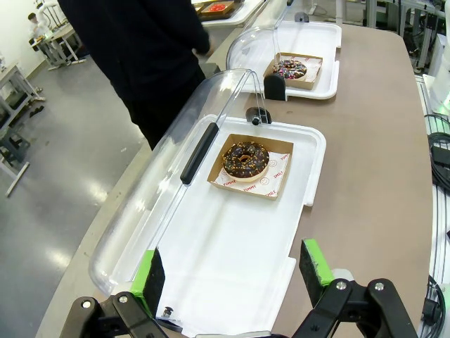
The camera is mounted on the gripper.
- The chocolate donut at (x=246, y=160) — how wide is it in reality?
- Roughly 88 millimeters
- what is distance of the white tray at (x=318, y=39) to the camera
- Roughly 755 millimeters
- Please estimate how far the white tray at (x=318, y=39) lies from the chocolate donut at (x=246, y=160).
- Roughly 579 millimeters
